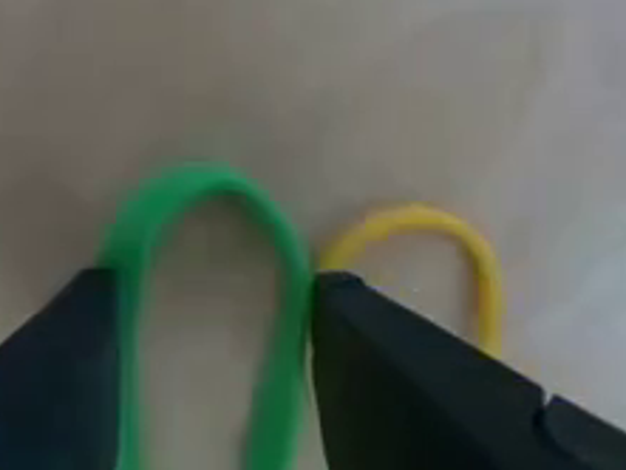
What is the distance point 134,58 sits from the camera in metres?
0.091

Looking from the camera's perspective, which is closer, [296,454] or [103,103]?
[103,103]

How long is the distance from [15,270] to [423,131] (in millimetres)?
46

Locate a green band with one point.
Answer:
(162, 213)

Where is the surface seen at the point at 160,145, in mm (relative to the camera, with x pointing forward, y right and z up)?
(95, -16, 9)

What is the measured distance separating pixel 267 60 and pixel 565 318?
0.157 ft

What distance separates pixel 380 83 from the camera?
100mm

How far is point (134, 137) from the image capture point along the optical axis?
9.4 cm

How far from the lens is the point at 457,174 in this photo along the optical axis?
0.348 feet

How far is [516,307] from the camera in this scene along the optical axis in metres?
0.114

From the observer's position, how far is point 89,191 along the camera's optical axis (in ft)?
0.309

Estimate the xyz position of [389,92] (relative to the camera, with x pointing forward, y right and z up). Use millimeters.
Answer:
(100, 8, 15)

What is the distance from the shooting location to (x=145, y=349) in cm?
10.3

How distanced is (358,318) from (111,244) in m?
0.026

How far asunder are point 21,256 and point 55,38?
0.078ft

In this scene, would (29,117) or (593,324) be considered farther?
(593,324)

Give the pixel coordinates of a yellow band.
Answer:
(409, 227)

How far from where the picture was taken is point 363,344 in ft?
0.298
